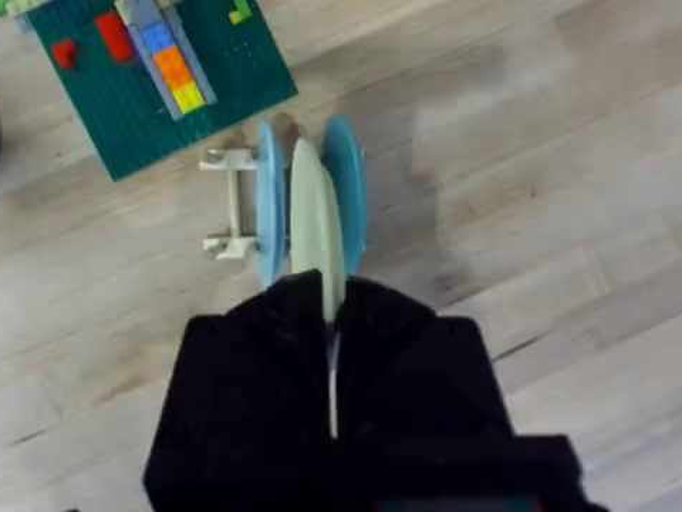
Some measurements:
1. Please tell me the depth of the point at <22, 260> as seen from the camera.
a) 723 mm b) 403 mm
b
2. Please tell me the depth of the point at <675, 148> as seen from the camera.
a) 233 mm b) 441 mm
b
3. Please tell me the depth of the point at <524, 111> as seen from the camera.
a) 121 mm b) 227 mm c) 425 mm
c
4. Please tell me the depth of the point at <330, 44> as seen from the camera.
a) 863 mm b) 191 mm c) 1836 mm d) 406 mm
d
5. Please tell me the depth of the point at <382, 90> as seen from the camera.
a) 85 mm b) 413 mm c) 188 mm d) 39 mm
b
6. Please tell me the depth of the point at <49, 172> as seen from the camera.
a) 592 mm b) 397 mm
b
